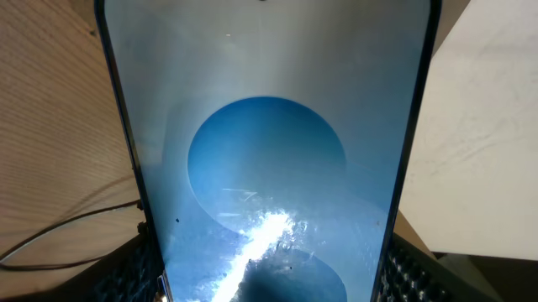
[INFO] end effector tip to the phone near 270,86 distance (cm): 5.7
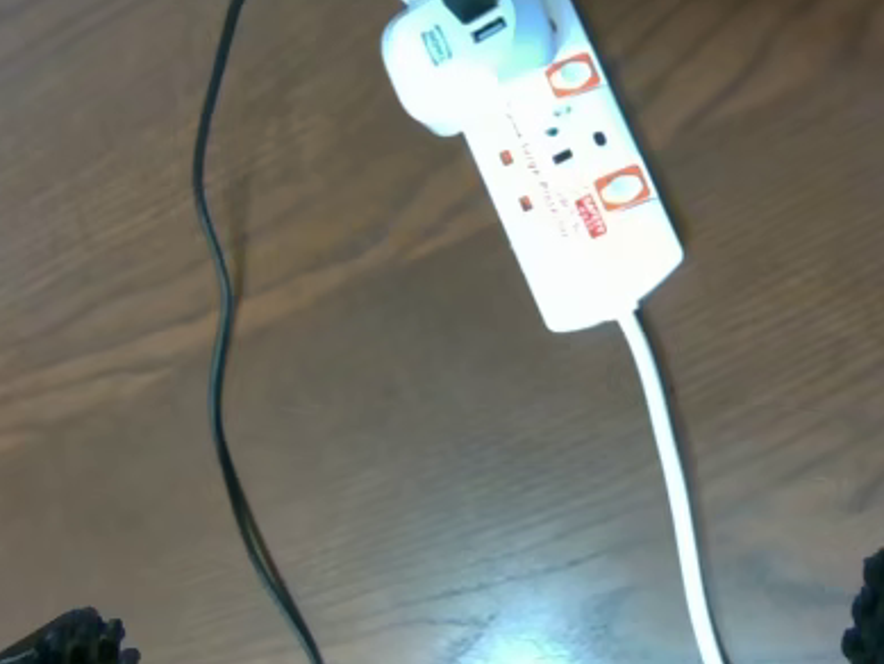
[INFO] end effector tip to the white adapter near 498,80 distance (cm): 25.1
